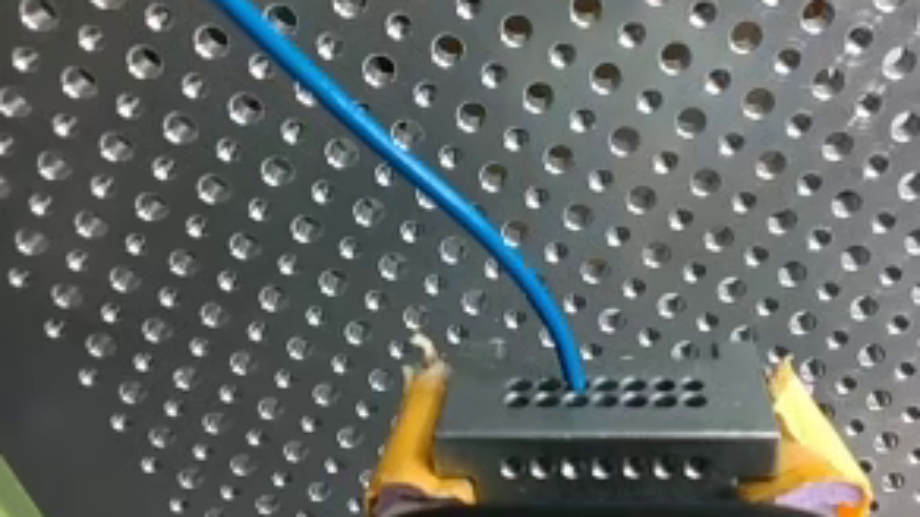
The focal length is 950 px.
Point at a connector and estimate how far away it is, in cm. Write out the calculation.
Pixel: (612, 442)
Edge pixels: (442, 418), (773, 427)
Apparent size = √((773 - 442)² + (427 - 418)²) = 331 px
Actual size ≈ 4.0 cm
Depth = focal length · actual size / apparent size = 950 · 4.0 / 331 = 11.5 cm
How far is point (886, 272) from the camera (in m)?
0.31
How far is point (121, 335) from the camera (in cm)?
30.6
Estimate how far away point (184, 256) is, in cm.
29.5
